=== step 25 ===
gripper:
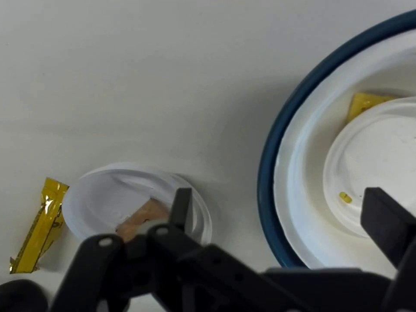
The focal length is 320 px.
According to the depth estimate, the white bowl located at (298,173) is 7.4 inches from the camera.
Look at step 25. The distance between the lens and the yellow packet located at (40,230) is 11.0 inches.
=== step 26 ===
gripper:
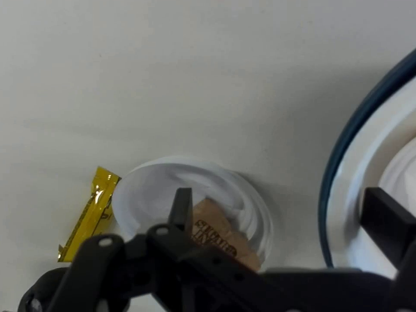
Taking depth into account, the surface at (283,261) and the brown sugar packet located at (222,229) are 2.2 inches apart.
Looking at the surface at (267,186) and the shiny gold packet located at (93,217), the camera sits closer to the surface at (267,186).
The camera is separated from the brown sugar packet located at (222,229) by 8.7 inches.
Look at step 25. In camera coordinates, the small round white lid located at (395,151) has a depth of 8.1 inches.
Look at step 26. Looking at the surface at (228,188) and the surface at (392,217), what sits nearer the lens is the surface at (392,217).
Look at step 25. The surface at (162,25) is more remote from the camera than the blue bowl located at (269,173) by 1.7 inches.
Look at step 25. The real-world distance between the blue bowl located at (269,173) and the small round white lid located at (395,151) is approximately 3.8 inches.
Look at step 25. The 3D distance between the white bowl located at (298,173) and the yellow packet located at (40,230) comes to 8.8 inches.
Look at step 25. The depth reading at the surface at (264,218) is 7.1 inches.
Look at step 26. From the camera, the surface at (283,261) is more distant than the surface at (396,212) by 4.3 inches.
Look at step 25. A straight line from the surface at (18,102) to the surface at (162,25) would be 5.2 inches long.
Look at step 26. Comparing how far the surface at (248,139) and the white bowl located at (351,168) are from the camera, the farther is the surface at (248,139).
